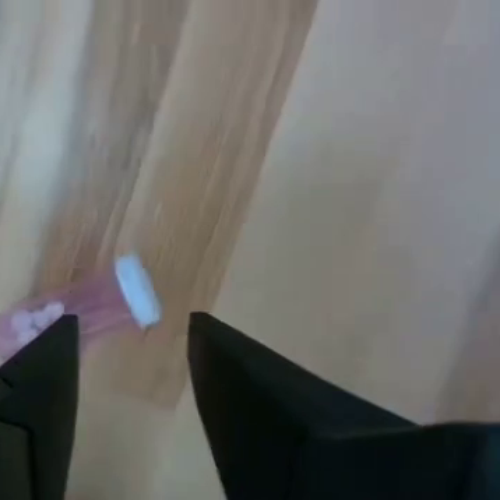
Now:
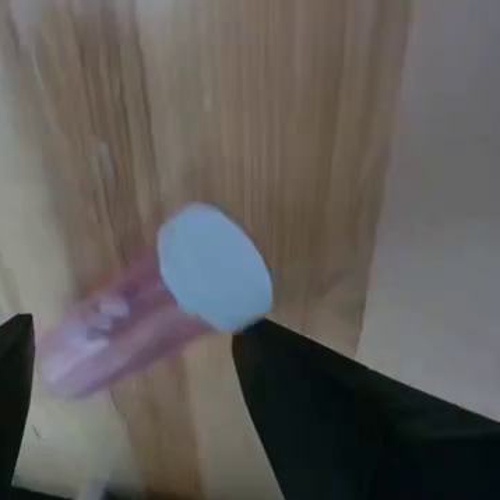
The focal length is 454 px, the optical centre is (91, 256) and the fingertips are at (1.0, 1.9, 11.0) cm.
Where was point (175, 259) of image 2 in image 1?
[126, 280]
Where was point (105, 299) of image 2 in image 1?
[52, 301]
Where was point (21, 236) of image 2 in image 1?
[14, 244]
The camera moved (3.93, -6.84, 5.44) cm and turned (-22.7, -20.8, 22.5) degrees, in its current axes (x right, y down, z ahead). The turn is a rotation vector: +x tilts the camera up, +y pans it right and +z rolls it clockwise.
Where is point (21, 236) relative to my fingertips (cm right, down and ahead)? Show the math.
Match in image 1: (14, 244)
Lens distortion: small
Corrected for the turn = (14, 244) rotated by (22.7, 20.8, -22.5) degrees = (142, 55)
Shift in y = 55 - 236 = -181 px
Pixels from centre = 55 - 256 = -201 px
Depth = (focal length · move down - pixels from centre · move ahead) / shift = (454 · (-6.84) - (-201) · 5.44) / (-181) = (-3105.36 - (-1093.44)) / (-181) = -2011.92 / (-181) = 11.1 cm
Right of the camera = (x - centre x) · depth / focal length = (21 - 91) · 11.1 / 454 = -1.7 cm
Down from the camera = (y - centre y) · depth / focal length = (236 - 256) · 11.1 / 454 = -0.5 cm
From the fingertips = (right, down, depth) - fingertips = (-1.7, -0.5, 11.1) - (1.0, 1.9, 11.0) = (-2.7, -2.4, 0.1) cm
Is that point where the fingertips would close? no
